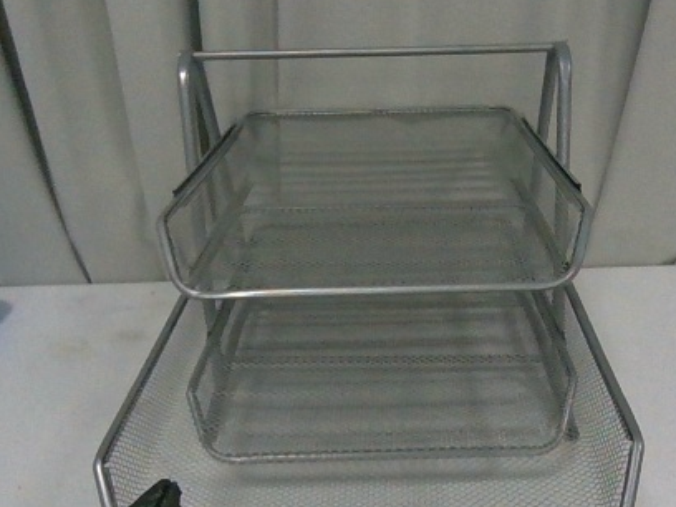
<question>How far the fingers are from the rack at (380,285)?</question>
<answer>It measures 27.3 centimeters.</answer>
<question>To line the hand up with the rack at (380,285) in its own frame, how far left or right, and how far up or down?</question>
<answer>It's 0.3 centimeters to the left and 9.1 centimeters down in the gripper's frame.</answer>
